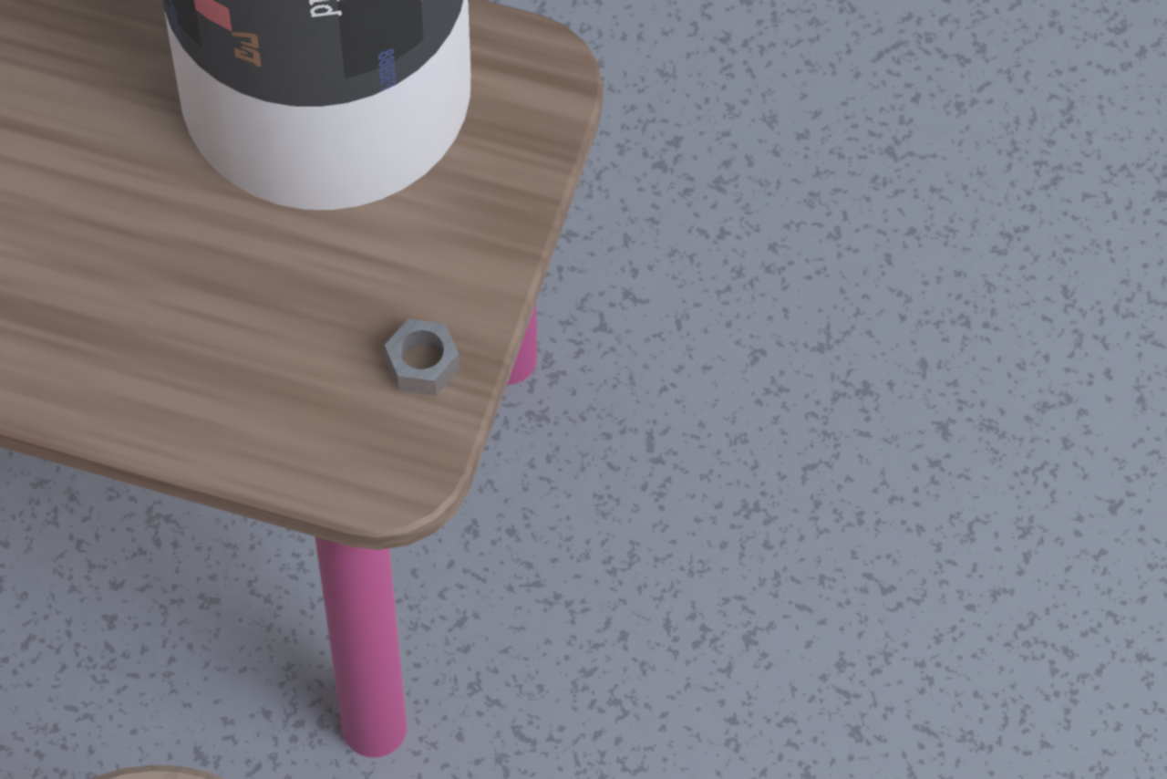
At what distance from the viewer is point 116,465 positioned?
2.311 feet

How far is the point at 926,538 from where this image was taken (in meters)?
0.848

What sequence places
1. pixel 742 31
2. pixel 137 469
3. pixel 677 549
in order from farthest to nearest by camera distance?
pixel 742 31
pixel 677 549
pixel 137 469

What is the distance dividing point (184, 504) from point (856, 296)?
0.170m

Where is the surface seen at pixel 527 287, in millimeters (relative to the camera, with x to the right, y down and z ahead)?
(-11, -20, 722)

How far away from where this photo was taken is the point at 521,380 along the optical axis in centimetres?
86.5

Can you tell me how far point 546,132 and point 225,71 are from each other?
3.06 inches

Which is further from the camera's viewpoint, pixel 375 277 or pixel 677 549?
pixel 677 549

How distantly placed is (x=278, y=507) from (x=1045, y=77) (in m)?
0.289

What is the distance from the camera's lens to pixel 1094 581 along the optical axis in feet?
2.766

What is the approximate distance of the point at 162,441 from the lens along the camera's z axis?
0.706m

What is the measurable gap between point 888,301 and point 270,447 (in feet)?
0.723

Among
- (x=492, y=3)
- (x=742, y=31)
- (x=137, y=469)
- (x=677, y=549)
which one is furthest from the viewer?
(x=742, y=31)

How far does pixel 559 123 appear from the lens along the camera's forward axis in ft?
2.426

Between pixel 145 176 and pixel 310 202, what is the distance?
0.115ft

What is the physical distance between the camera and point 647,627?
0.837 meters

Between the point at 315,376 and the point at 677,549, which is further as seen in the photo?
the point at 677,549

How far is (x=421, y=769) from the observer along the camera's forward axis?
0.821m

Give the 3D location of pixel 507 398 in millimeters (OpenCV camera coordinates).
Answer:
(-18, 2, 864)

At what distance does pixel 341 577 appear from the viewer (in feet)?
2.404

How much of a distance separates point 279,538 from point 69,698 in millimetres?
62

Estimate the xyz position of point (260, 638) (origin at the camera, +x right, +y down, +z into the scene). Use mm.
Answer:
(-75, 58, 835)
